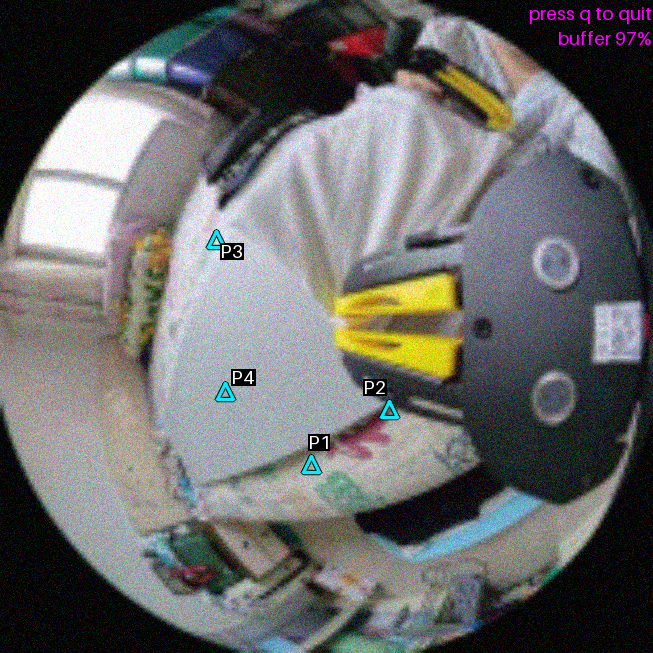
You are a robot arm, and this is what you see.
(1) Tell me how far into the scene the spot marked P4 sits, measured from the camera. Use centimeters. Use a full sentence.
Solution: From the viewpoint of this photo, the spot marked P4 is 46.4 centimetres away.
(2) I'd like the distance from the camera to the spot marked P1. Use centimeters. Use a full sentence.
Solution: From the lens, the spot marked P1 is about 32.1 centimetres away.
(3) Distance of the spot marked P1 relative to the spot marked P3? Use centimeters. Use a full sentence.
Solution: A straight line from the spot marked P3 to the spot marked P1 would be 76.8 centimetres long.
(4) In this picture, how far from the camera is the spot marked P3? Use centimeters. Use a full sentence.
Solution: In this image, the depth of the spot marked P3 is roughly 59.6 centimetres.
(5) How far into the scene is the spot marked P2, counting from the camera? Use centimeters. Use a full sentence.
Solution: Relative to the camera, the spot marked P2 sits at a depth of 24.7 centimetres.
